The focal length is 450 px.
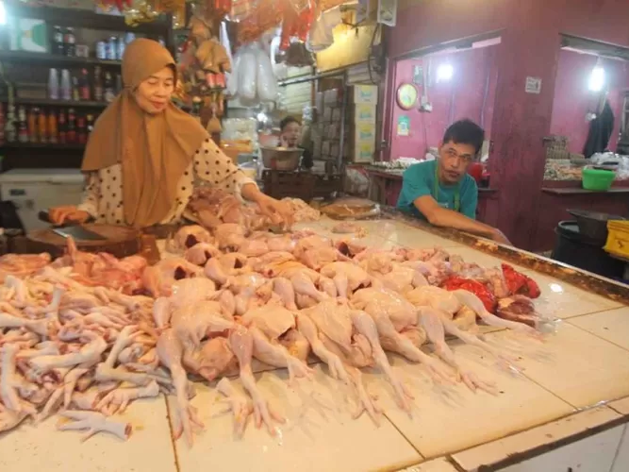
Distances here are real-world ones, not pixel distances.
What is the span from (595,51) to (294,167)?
4.04 meters

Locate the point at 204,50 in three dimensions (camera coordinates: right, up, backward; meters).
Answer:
(-0.78, 1.31, -3.18)

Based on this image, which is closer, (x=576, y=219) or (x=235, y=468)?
(x=235, y=468)

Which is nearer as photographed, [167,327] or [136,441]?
[136,441]

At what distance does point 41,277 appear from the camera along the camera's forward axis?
132cm

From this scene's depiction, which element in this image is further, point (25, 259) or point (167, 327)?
point (25, 259)

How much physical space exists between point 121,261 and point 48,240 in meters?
0.36

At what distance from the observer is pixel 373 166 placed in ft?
21.2

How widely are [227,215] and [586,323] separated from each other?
1.63m

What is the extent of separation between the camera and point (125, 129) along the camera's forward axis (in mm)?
2425

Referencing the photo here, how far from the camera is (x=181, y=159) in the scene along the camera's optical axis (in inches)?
100

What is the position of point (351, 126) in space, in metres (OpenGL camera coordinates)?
(0.55, 1.65, -6.88)

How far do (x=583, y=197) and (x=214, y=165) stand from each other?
16.8ft

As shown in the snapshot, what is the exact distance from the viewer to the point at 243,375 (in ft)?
3.33

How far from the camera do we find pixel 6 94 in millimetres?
4392

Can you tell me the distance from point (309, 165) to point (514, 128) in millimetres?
2928

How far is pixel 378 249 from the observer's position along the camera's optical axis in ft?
6.76

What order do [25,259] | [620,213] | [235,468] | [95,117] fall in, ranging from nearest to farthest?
1. [235,468]
2. [25,259]
3. [95,117]
4. [620,213]

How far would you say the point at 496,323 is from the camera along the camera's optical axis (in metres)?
1.32

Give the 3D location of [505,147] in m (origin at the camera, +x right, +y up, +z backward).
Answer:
(2.14, 0.99, -5.13)

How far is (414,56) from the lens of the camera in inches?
247

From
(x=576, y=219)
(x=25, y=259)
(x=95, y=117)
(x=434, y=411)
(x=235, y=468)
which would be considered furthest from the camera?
(x=95, y=117)

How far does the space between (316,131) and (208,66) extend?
14.8 feet
